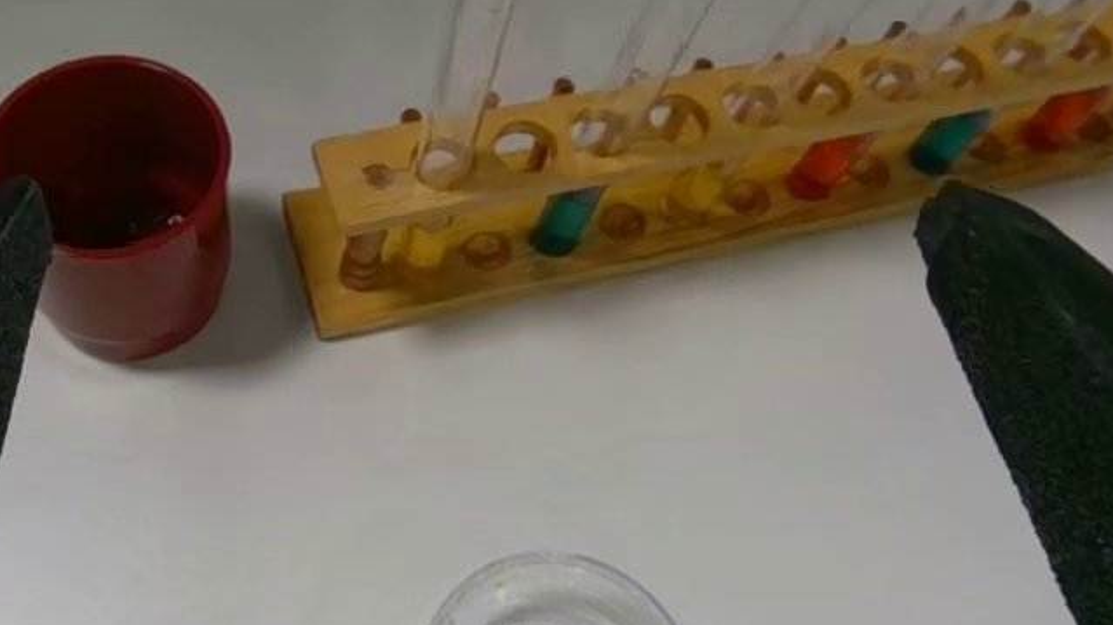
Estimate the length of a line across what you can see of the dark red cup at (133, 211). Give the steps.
Actual span ~ 11.0 cm
Edges: (58, 65), (196, 334)
Apparent span = sqrt((196 - 58)**2 + (334 - 65)**2) = 302 px
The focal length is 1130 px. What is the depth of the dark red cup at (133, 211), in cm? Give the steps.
Depth = focal length * actual span / apparent span = 1130 * 11.0 / 302 = 41.2 cm
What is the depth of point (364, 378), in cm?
43.5
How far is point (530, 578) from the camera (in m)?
0.400
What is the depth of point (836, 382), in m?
0.452
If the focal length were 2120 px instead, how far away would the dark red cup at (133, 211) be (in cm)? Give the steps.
Depth = focal length * actual span / apparent span = 2120 * 11.0 / 302 = 77.2 cm
